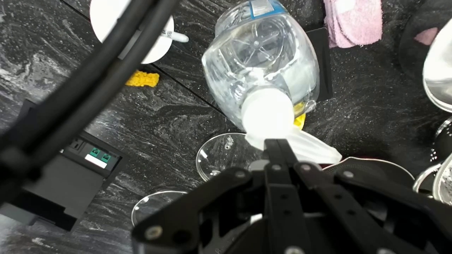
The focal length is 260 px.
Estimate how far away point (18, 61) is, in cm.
46.6
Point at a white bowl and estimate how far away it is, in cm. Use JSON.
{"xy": [106, 21], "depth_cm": 39.2}
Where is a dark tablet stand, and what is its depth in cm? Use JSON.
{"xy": [67, 179], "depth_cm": 60.2}
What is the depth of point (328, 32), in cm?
40.1
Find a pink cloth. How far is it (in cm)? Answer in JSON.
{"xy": [354, 24], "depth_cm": 38.4}
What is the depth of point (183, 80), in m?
0.474
